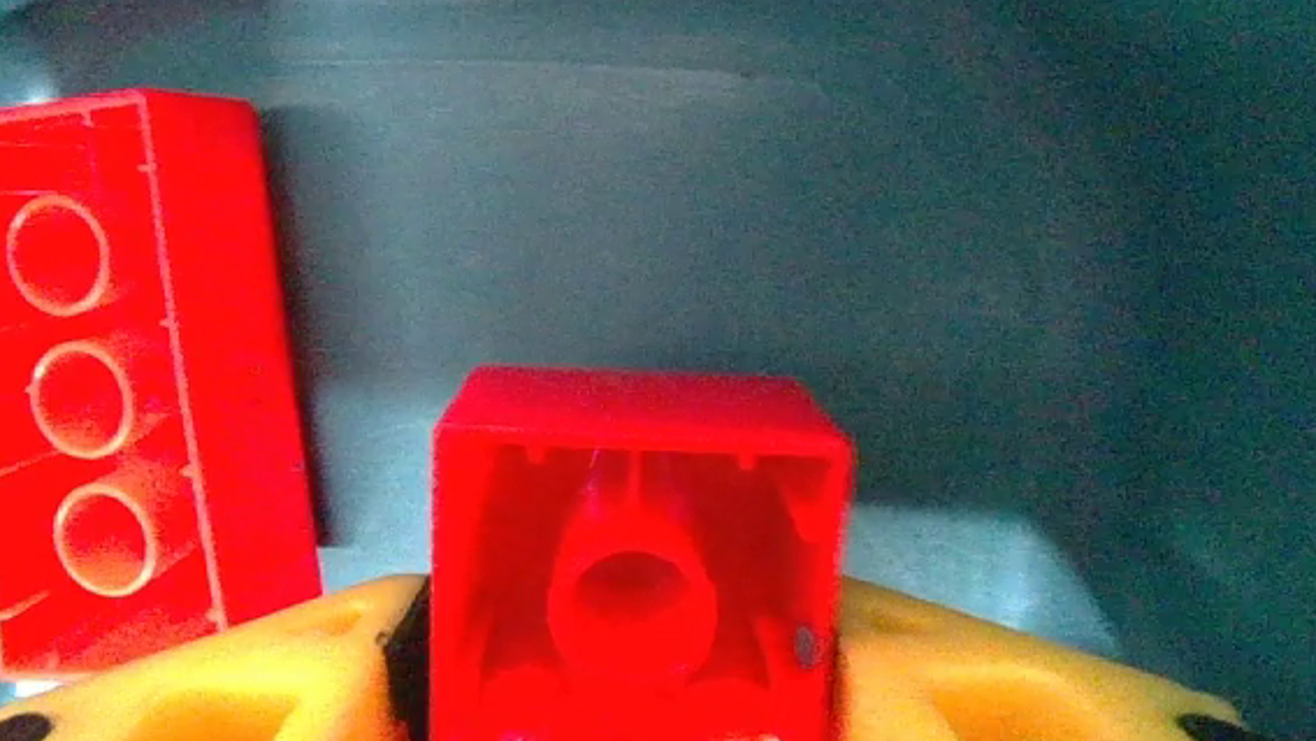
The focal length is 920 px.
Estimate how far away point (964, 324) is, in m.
0.103
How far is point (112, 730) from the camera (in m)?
0.064
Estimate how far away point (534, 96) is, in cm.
10.9
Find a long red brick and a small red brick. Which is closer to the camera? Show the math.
Long red brick: at (103, 384), depth ~ 10.3 cm
Small red brick: at (632, 521), depth ~ 7.8 cm
Compare the depths: 7.8 < 10.3
Answer: small red brick
